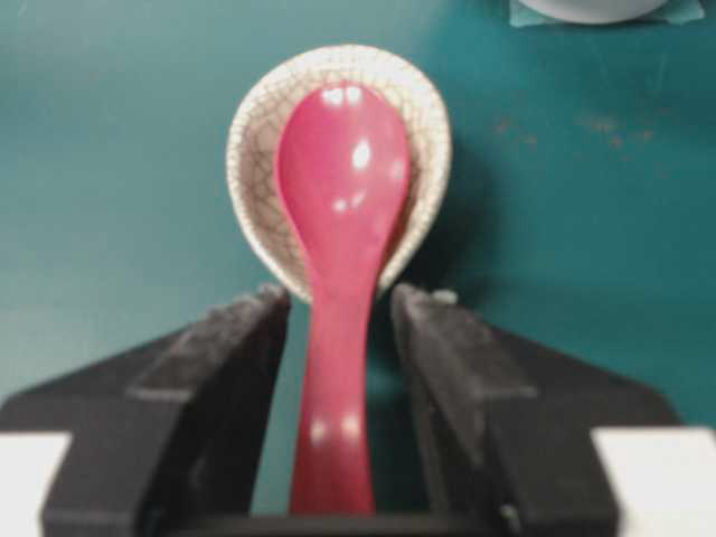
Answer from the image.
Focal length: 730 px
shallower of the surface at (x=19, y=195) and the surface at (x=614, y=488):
The surface at (x=614, y=488)
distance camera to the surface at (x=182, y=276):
21.8 centimeters
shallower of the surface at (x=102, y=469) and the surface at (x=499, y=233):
The surface at (x=102, y=469)
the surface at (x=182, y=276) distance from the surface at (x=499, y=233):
9.5 centimeters
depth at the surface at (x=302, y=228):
19.3 centimeters
